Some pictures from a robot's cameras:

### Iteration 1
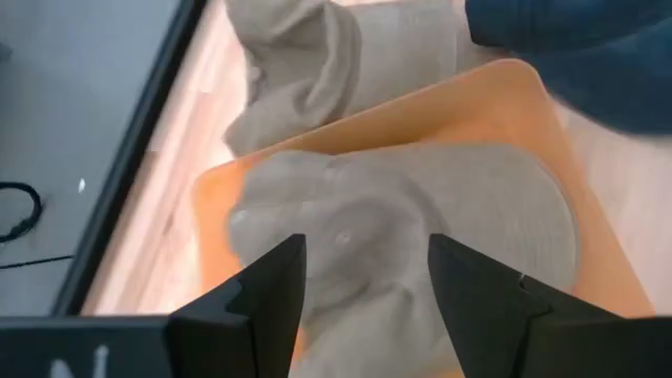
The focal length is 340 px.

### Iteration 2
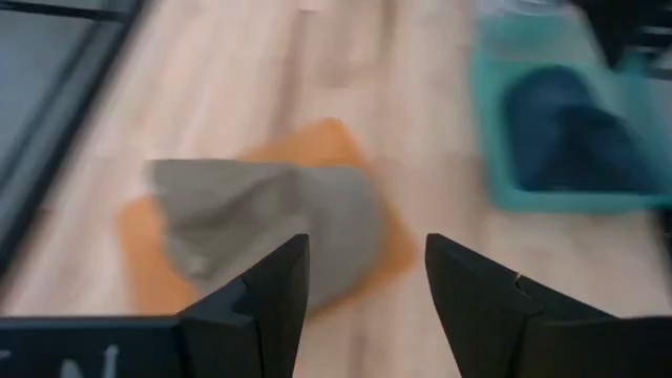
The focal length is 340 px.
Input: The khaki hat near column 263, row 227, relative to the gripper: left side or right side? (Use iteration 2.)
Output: Left.
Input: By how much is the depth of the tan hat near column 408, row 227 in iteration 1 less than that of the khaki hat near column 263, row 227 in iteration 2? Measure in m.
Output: 0.113 m.
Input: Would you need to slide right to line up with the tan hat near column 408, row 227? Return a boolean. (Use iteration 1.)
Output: True
